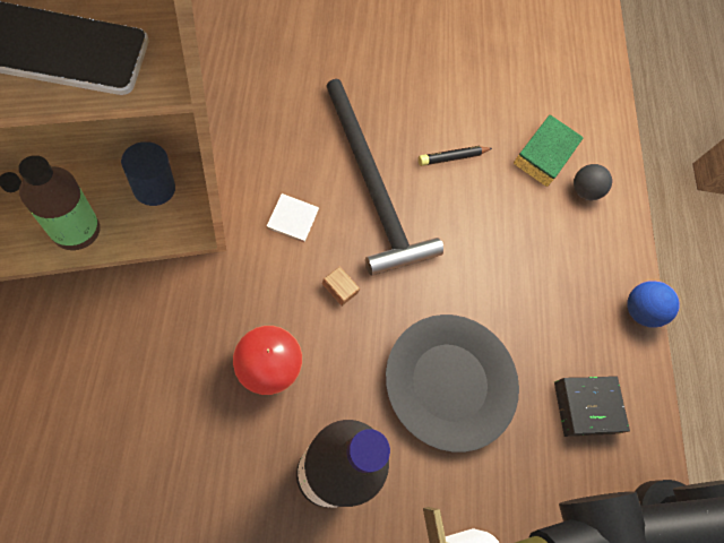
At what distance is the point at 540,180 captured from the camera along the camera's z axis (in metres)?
0.904

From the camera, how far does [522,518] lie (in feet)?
2.321

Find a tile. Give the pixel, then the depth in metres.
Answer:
[292, 217], 0.808 metres

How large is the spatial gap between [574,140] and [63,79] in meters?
0.737

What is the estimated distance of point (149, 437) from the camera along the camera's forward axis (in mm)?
675

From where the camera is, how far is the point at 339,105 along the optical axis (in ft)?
2.874

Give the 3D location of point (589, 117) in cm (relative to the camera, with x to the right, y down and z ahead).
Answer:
(39.2, -26.5, 97.9)

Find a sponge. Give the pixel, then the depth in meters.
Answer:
[548,151], 0.898 meters

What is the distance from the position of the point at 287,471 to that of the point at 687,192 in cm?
176.6

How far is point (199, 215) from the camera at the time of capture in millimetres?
782

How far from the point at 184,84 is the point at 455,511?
1.863 feet

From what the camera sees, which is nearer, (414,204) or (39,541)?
(39,541)

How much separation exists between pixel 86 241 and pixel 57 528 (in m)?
0.338

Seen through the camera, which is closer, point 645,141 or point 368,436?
point 368,436

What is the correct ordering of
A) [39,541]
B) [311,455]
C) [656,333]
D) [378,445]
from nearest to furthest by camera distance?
[378,445], [311,455], [39,541], [656,333]

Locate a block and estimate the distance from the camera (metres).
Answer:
[341,286], 0.764 metres

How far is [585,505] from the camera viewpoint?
498 millimetres

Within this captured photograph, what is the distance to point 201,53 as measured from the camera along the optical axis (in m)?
0.900

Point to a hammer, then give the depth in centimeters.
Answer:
(379, 195), 82.4 centimeters

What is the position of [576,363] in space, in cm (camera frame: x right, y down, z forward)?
(30.1, 12.9, 79.9)

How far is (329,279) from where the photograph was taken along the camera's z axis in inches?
30.11
